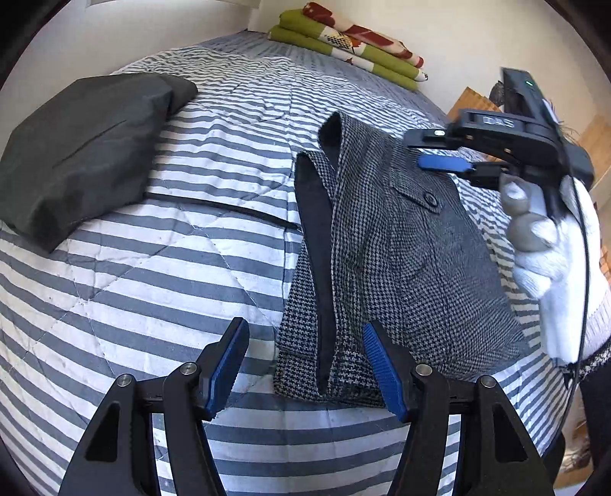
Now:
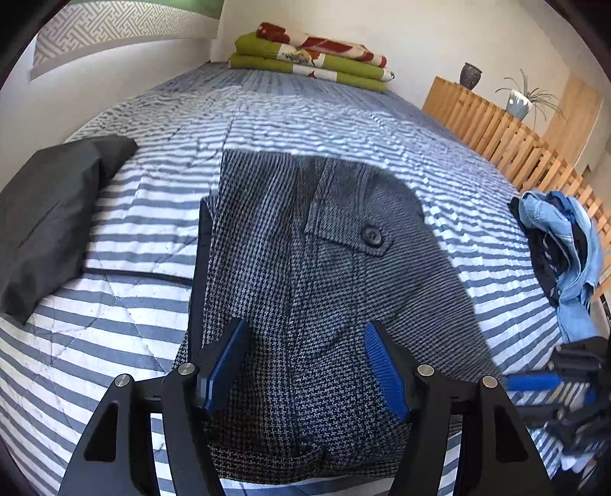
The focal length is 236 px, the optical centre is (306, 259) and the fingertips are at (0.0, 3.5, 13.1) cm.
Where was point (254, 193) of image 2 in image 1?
[363, 148]
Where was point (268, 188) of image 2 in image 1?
[370, 147]
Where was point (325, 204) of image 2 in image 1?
[399, 170]
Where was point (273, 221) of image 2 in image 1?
[374, 171]
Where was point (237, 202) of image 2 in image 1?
[353, 151]
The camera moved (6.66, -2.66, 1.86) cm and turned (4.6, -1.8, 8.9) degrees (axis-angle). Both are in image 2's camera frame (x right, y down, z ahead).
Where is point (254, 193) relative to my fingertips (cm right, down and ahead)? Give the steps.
In image 1: (363, 148)
Lens distortion: noticeable, but triangulation still works here
Without the rotation = (363, 148) rotated by (-4.6, 1.8, -8.9) degrees = (353, 162)
Parallax in x = 353 - 254 = 99 px
Pixels from centre = 353 - 306 = 47 px
Depth = (focal length * move right - pixels from centre * move ahead) / parallax = (236 * 6.66 - 47 * 1.86) / 99 = (1571.76 - 87.42) / 99 = 1484.34 / 99 = 15.0 cm
Right of the camera ≈ -3.4 cm
Down from the camera ≈ -4.4 cm
From the fingertips = (right, down, depth) - fingertips = (-3.4, -4.4, 15.0) - (0.0, 3.5, 13.1) = (-3.4, -7.9, 1.9) cm
If I closed now, would that point be between the fingertips? no
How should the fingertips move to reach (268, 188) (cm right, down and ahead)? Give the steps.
In image 1: (370, 147)
Lens distortion: noticeable, but triangulation still works here
Without the rotation = (370, 147) rotated by (-4.6, 1.8, -8.9) degrees = (359, 160)
Parallax in x = 359 - 268 = 91 px
Pixels from centre = 359 - 306 = 53 px
Depth = (focal length * move right - pixels from centre * move ahead) / parallax = (236 * 6.66 - 53 * 1.86) / 91 = (1571.76 - 98.58) / 91 = 1473.18 / 91 = 16.2 cm
Right of the camera ≈ -2.7 cm
Down from the camera ≈ -5.1 cm
From the fingertips = (right, down, depth) - fingertips = (-2.7, -5.1, 16.2) - (0.0, 3.5, 13.1) = (-2.7, -8.6, 3.1) cm
If I closed now, would that point be between the fingertips? no
